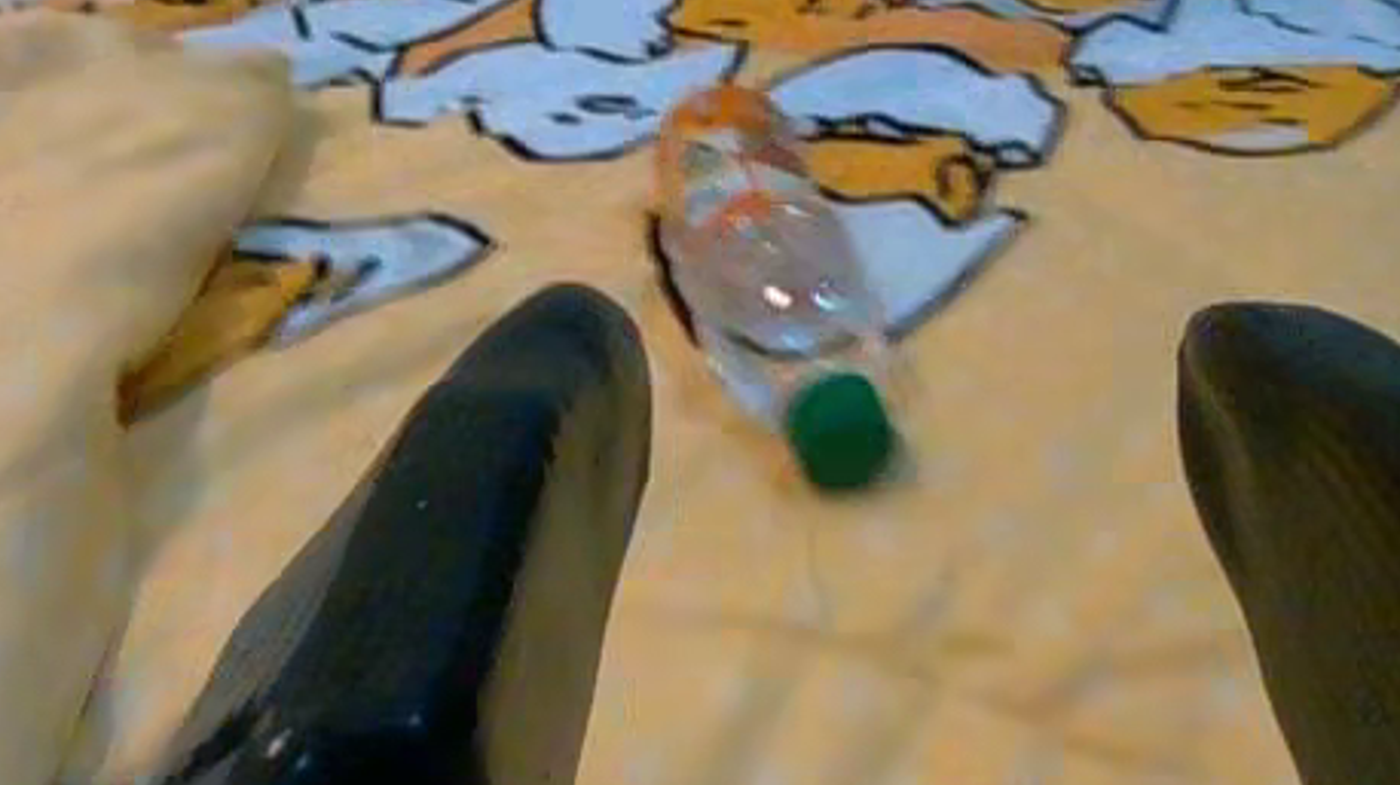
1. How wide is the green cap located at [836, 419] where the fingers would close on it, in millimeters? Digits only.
27
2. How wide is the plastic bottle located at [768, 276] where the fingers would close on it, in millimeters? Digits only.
57
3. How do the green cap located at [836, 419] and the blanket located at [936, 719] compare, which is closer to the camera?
blanket
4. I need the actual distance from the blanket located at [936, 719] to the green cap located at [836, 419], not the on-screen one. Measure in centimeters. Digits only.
8.3
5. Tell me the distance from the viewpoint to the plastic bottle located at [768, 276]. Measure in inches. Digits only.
15.8
